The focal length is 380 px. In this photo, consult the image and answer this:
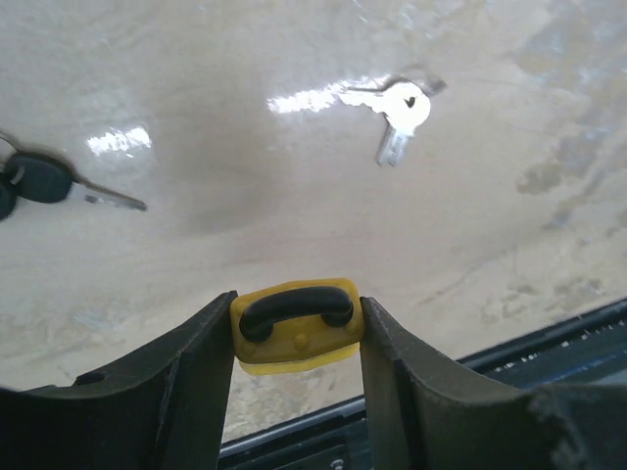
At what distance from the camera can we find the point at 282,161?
18.8 cm

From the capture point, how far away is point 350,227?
0.225 metres

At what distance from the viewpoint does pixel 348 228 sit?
0.740ft

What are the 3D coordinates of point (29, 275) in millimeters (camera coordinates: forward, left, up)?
(184, 142, -18)

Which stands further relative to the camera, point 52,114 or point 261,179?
point 261,179

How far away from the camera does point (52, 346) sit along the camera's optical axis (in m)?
0.213

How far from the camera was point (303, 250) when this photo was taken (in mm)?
225

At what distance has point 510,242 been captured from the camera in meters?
0.278

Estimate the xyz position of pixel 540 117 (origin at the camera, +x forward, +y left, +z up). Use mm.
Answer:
(218, -127, 70)

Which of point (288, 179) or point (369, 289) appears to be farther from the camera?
point (369, 289)

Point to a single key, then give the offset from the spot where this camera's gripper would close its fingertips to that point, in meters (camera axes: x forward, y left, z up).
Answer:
(44, 180), offset (0.008, 0.105, 0.048)

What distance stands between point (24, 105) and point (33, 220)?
53 mm

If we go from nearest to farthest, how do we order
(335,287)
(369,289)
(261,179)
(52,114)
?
(335,287) → (52,114) → (261,179) → (369,289)

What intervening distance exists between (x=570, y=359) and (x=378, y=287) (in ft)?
1.014

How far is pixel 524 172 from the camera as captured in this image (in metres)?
0.240

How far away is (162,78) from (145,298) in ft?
0.394

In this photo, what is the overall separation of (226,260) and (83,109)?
100 millimetres

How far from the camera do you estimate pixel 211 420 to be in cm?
10.3
